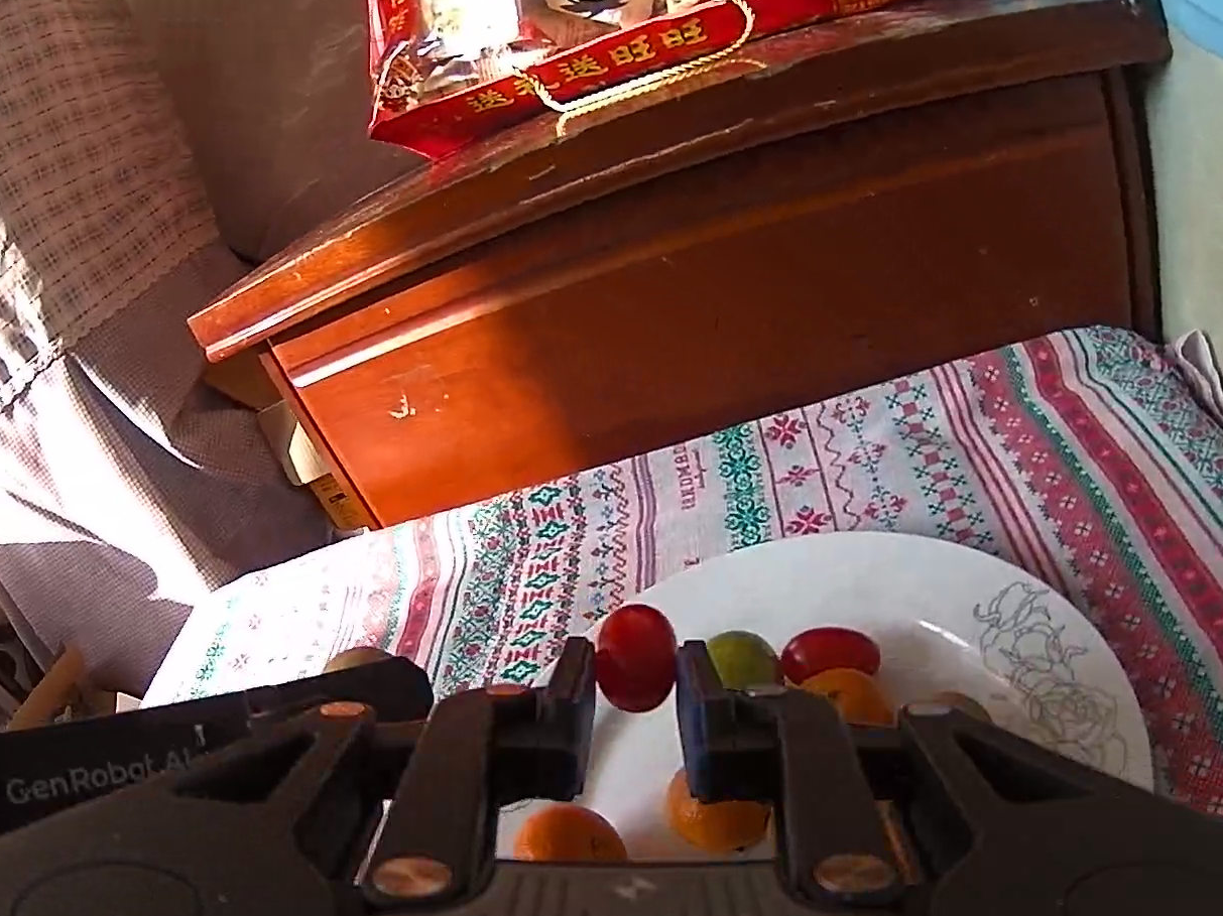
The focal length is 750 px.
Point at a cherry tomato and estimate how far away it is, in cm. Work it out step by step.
Position in the image: (633, 641)
Opposite edges: (636, 605), (636, 711)
Apparent size = 711 - 605 = 106 px
Real size ≈ 2.0 cm
Depth = focal length * real size / apparent size = 750 * 2.0 / 106 = 14.2 cm
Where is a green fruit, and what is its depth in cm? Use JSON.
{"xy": [745, 664], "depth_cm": 21.8}
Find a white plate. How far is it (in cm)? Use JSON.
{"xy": [953, 619], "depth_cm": 22.4}
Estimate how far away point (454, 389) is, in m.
0.369
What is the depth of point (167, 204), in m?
0.545
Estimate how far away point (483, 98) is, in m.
0.478
